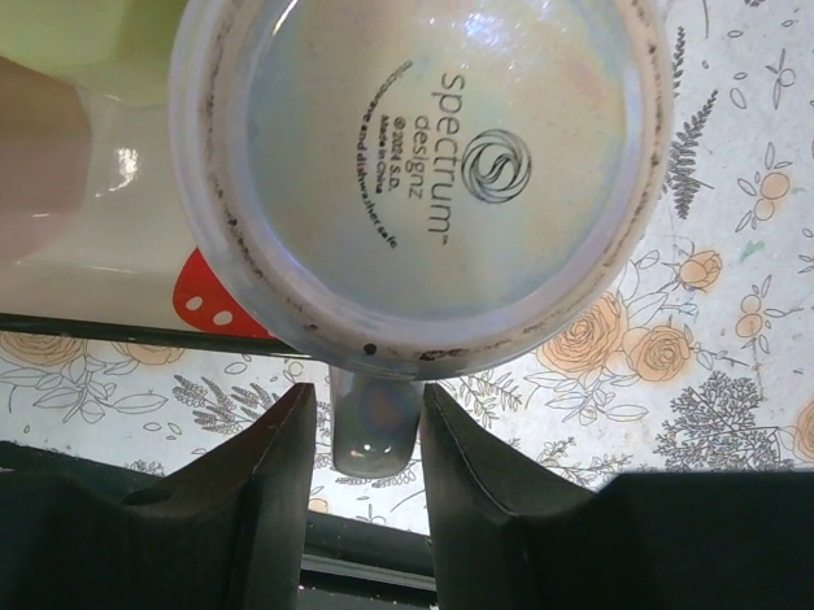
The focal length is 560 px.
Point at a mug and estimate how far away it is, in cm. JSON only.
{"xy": [418, 139], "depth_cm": 8.6}
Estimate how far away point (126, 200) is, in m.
0.195
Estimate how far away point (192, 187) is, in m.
0.087
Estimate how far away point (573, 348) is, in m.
0.239
